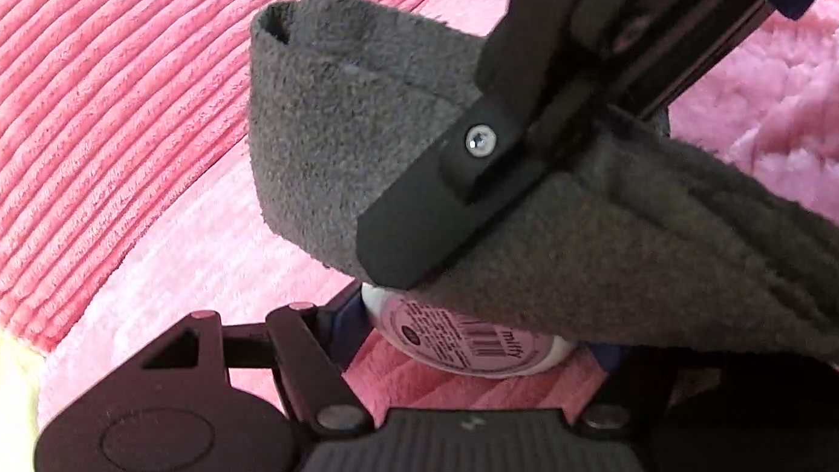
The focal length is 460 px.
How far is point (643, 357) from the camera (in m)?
0.080
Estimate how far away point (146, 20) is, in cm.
31.3
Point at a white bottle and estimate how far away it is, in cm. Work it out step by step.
Pixel: (475, 345)
Edges: (369, 317), (551, 367)
Apparent span = √((551 - 369)² + (367 - 317)²) = 189 px
Physical span ≈ 5.3 cm
Depth = focal length × physical span / apparent span = 460 × 5.3 / 189 = 12.9 cm
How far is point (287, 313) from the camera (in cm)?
9.6
